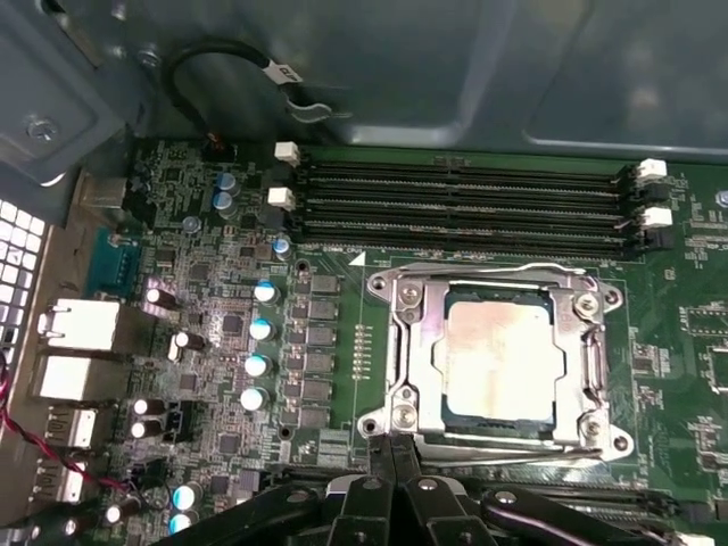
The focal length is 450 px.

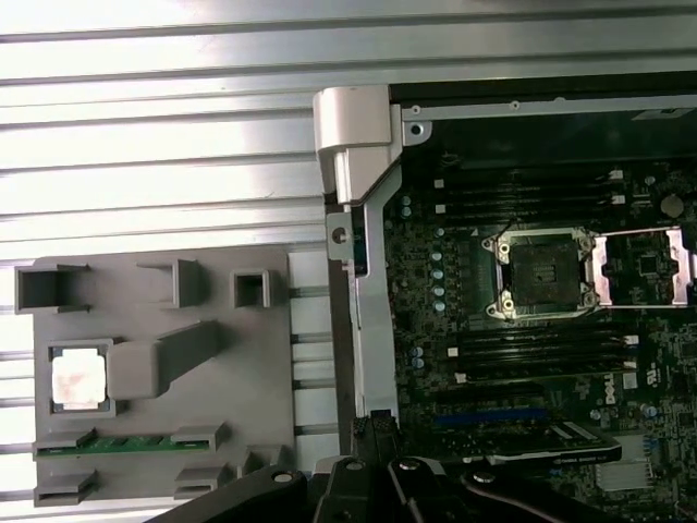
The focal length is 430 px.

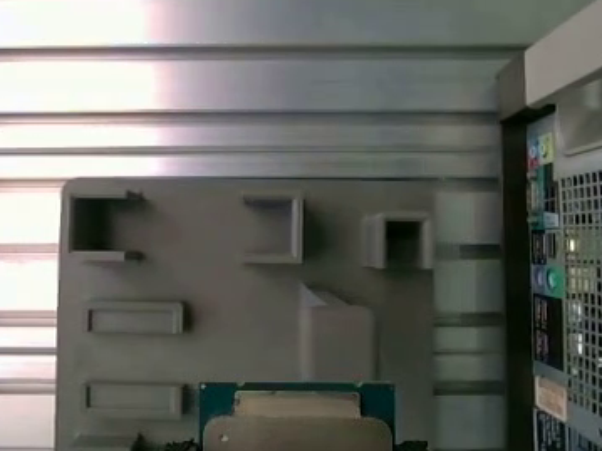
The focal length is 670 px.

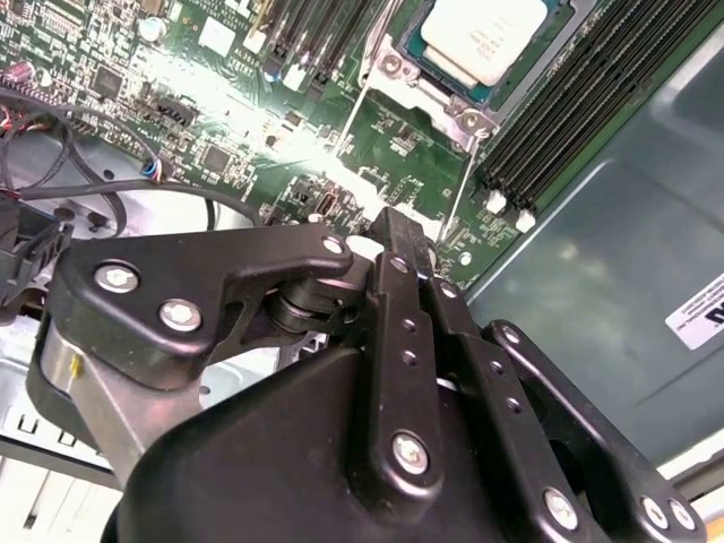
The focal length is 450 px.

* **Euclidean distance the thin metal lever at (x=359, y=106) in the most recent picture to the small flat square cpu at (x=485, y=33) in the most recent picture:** 64 millimetres
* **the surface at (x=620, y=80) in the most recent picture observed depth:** 208 millimetres
